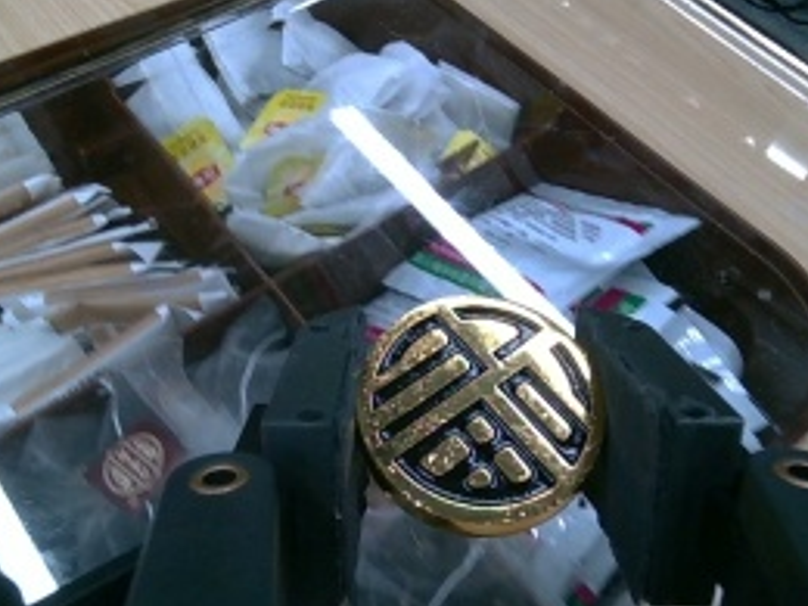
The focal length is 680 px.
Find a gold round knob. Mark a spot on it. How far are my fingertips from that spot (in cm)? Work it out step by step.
Where the fingertips would meet: pixel (465, 353), depth ≈ 11.2 cm
Gold round knob: pixel (480, 427), depth ≈ 8.8 cm
Forward = object depth − fingertip depth = 8.8 − 11.2 = -2.4 cm
Right of the fingertips ≈ 0.0 cm
Down from the fingertips ≈ 0.8 cm
Straight-line distance = √(forward² + right² + down²) = √((-2.4)² + 0.0² + 0.8²) = 2.5 cm
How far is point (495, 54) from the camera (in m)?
0.26
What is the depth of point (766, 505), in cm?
6.3
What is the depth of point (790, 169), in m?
0.32
